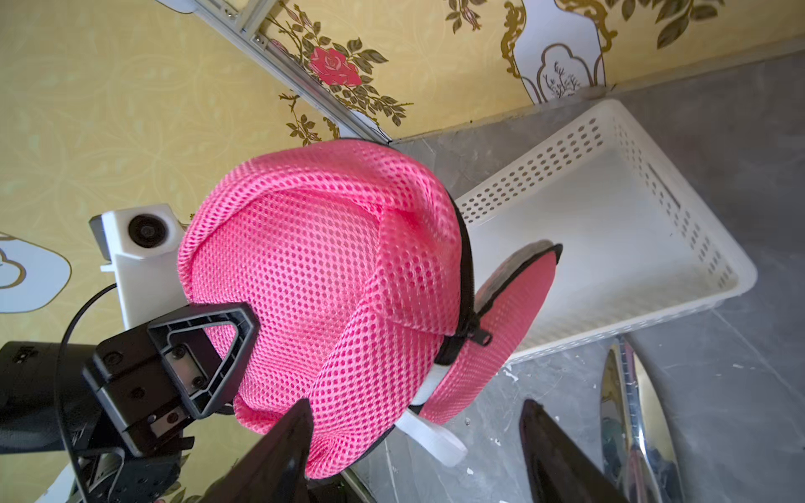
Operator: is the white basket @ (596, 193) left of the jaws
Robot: no
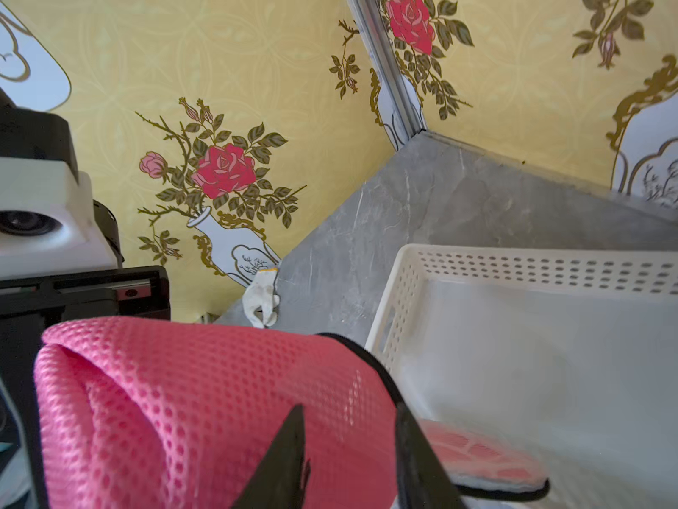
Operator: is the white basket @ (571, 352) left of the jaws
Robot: no
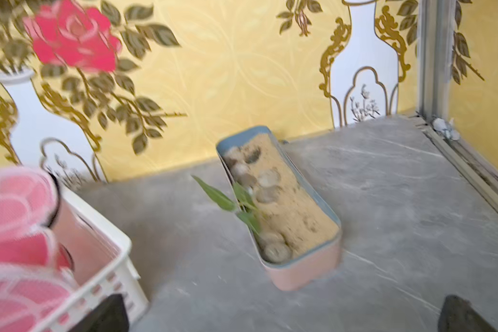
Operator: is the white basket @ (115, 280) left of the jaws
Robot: yes
